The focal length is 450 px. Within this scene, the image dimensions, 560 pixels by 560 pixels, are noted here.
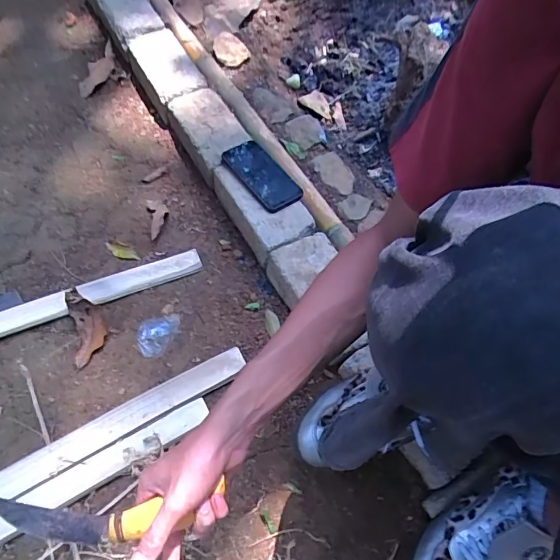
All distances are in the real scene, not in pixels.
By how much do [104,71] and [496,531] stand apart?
1.145 metres

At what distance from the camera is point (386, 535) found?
579 millimetres

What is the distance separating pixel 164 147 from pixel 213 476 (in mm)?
761

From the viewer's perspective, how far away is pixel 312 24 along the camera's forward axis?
125.1cm

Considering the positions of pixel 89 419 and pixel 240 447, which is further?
pixel 89 419

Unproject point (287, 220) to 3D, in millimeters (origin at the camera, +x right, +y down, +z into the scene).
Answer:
(13, -102, 785)

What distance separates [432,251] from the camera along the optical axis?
227 mm

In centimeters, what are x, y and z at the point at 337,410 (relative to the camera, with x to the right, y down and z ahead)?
(7.5, 16.9, 57.4)

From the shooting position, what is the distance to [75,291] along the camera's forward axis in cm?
71.6

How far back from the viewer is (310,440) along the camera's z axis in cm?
56.5

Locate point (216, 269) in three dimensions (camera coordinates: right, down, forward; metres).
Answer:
(-0.115, -0.018, 0.807)

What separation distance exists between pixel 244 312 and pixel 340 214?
26.4 centimetres

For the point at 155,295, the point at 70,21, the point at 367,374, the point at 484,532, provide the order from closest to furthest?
1. the point at 484,532
2. the point at 367,374
3. the point at 155,295
4. the point at 70,21

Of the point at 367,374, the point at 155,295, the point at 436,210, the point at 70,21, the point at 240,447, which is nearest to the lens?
the point at 436,210

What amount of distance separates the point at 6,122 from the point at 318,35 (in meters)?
0.835

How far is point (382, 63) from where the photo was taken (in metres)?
1.241

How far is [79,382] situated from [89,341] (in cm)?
6.8

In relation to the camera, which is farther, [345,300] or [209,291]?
[209,291]

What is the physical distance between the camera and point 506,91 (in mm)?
277

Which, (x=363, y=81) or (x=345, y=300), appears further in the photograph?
(x=363, y=81)

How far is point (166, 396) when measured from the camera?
659 mm

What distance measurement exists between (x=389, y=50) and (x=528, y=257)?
125.1 centimetres

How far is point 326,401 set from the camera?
1.922 feet
